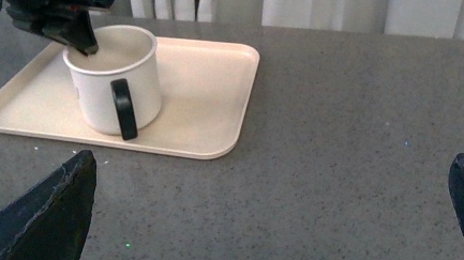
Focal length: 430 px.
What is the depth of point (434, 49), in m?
0.619
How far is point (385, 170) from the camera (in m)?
0.419
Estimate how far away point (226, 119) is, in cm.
48.7
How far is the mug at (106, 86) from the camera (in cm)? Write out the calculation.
Physical size ≈ 8.3 cm
Opposite edges: (78, 96), (156, 69)
Size in the image = √((156 - 78)² + (96 - 69)²) = 83 px
Depth = focal length × physical size / size in the image = 430 × 8.3 / 83 = 43.0 cm
